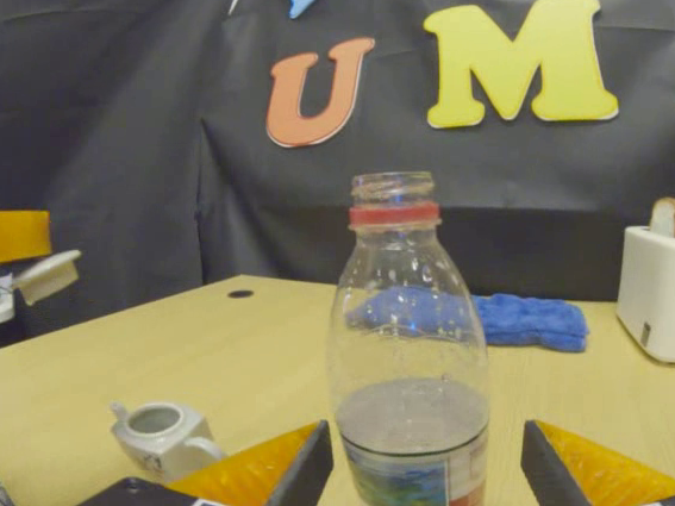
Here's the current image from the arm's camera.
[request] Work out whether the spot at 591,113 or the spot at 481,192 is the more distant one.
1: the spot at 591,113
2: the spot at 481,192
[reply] 2
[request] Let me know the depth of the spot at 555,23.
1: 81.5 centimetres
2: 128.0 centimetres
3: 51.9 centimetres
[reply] 3
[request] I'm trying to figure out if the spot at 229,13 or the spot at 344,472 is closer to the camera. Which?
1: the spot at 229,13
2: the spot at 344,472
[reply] 2
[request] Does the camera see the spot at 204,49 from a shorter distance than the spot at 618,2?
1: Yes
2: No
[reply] 2
